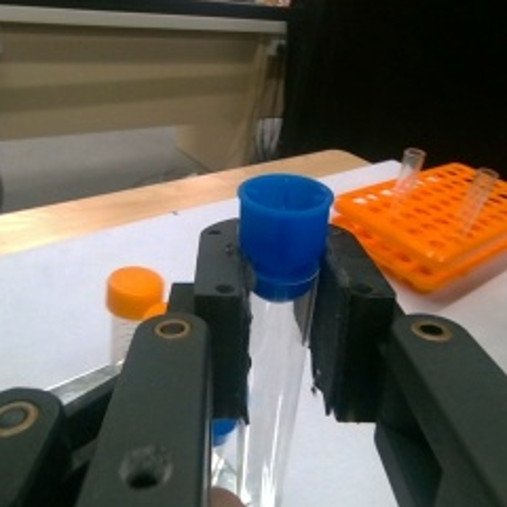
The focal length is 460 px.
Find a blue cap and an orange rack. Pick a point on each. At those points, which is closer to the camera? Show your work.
Blue cap: at (273, 189), depth ≈ 10.4 cm
Orange rack: at (410, 235), depth ≈ 39.9 cm
Comparison: 10.4 < 39.9
Answer: blue cap
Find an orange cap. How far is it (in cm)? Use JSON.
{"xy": [134, 282], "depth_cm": 16.8}
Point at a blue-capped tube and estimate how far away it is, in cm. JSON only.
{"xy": [271, 248], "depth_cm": 9.2}
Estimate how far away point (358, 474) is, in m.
0.255
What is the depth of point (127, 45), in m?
1.510
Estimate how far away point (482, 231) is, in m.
0.427
